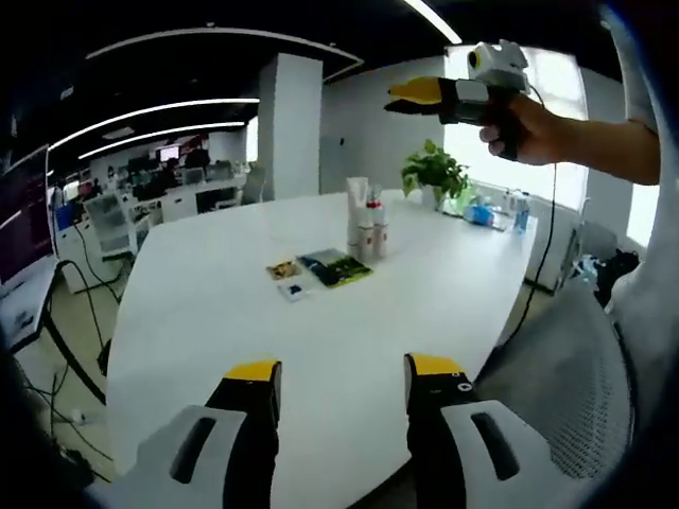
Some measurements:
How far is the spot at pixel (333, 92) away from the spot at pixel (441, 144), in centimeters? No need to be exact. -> 223 cm
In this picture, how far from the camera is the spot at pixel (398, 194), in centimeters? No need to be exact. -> 151 cm
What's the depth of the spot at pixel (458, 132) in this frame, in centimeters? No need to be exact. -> 203 cm
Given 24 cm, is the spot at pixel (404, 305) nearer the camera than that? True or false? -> false
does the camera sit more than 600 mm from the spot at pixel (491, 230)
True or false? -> true
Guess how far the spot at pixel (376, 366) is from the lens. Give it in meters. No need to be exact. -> 0.25 m
